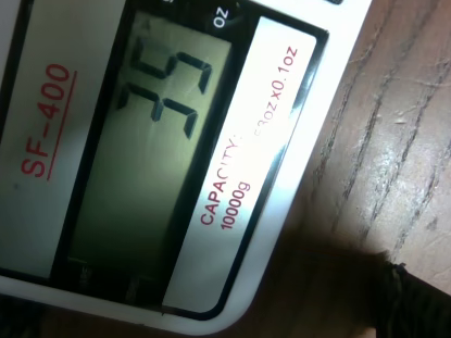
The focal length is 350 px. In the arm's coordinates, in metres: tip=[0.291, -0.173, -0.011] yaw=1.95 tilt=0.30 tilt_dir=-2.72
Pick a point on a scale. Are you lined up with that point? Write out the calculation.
Scale: at (96, 103)
Spot straight below the gripper: (206, 290)
Offset right in the image ≈ -0.022 m
Offset up in the image ≈ 0.048 m
Image right, in the arm's axes = (cos(yaw), sin(yaw)) = (cos(1.95), sin(1.95)) = (-0.370, 0.929)
Image up, in the arm's axes = (-sin(yaw), cos(yaw)) = (-0.929, -0.370)
Move = offset right · image right + offset up · image up = -0.022 · (-0.370, 0.929) + 0.048 · (-0.929, -0.370) = (-0.036, -0.038) m
New position = tip + move = (0.291, -0.173) + (-0.036, -0.038) = (0.255, -0.211) m
Distance to move = √((-0.036)² + (-0.038)²) = 0.052 m
Lined up (within 0.02 m)? 0.052 ≥ 0.02, so no
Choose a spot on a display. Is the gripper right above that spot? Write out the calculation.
Display: at (176, 57)
Spot straight below the gripper: (206, 290)
Offset right in the image ≈ -0.006 m
Offset up in the image ≈ 0.058 m
Image right, in the arm's axes = (cos(yaw), sin(yaw)) = (cos(1.95), sin(1.95)) = (-0.370, 0.929)
Image up, in the arm's axes = (-sin(yaw), cos(yaw)) = (-0.929, -0.370)
Move = offset right · image right + offset up · image up = -0.006 · (-0.370, 0.929) + 0.058 · (-0.929, -0.370) = (-0.052, -0.027) m
New position = tip + move = (0.291, -0.173) + (-0.052, -0.027) = (0.239, -0.200) m
Distance to move = √((-0.052)² + (-0.027)²) = 0.059 m
Lined up (within 0.02 m)? 0.059 ≥ 0.02, so no
